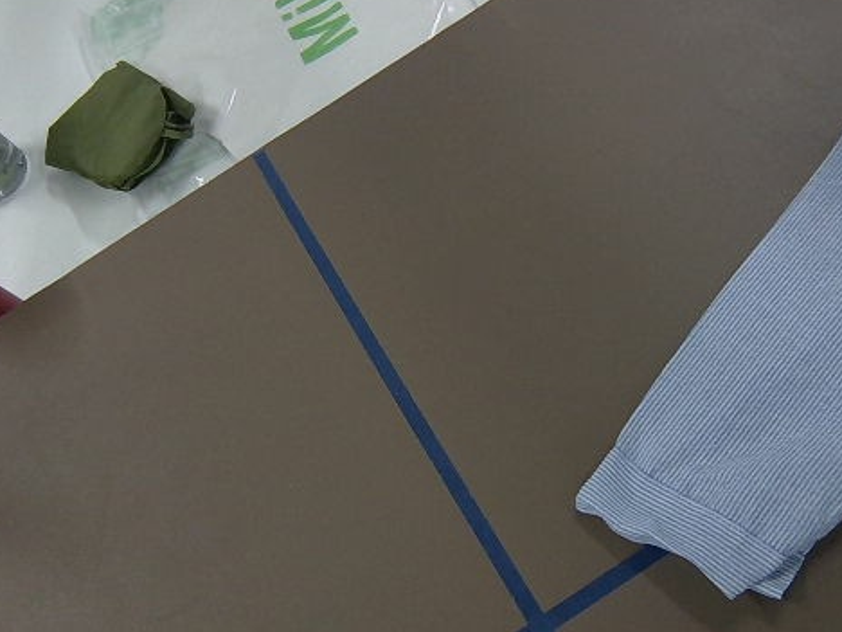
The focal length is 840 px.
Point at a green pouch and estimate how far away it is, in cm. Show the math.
Position in the image: (126, 123)
Opposite edges: (78, 173), (165, 87)
Span in pixels = sqrt((165 - 78)**2 + (173 - 87)**2) = 122 px
True span ~ 10.9 cm
Depth = focal length * true span / span in pixels = 840 * 10.9 / 122 = 75.0 cm
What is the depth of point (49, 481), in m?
0.545
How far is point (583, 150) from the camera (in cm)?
55.4
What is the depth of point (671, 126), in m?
0.546
